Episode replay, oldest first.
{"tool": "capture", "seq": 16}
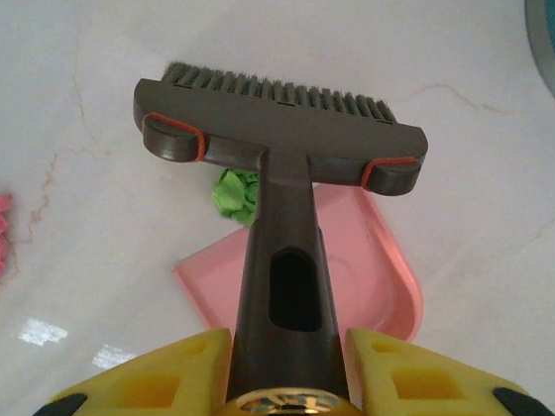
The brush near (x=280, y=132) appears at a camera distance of 0.171 meters.
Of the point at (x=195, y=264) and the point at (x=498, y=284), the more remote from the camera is the point at (x=498, y=284).
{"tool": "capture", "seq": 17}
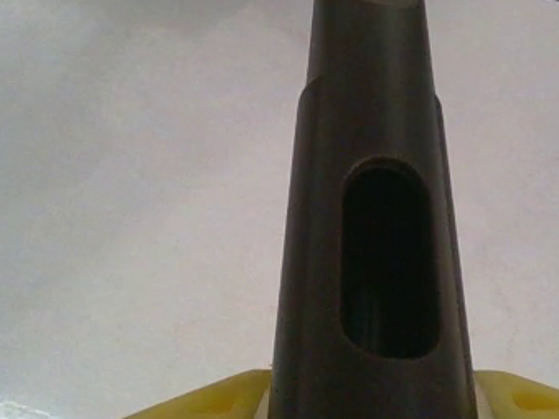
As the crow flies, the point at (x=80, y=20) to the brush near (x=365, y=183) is 0.192 meters.
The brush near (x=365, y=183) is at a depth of 0.091 meters.
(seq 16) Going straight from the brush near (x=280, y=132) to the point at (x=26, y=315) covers 0.196 meters.
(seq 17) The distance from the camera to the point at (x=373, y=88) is 0.095 meters.
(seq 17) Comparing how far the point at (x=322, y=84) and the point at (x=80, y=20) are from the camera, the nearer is the point at (x=322, y=84).
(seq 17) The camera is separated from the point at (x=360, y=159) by 0.089 meters.
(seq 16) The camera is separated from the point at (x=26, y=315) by 0.239 meters.
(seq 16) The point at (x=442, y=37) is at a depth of 0.295 meters.
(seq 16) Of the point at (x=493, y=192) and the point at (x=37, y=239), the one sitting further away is the point at (x=493, y=192).
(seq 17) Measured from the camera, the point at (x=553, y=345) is 0.384 meters away.
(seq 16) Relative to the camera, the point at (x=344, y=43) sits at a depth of 0.277 meters.
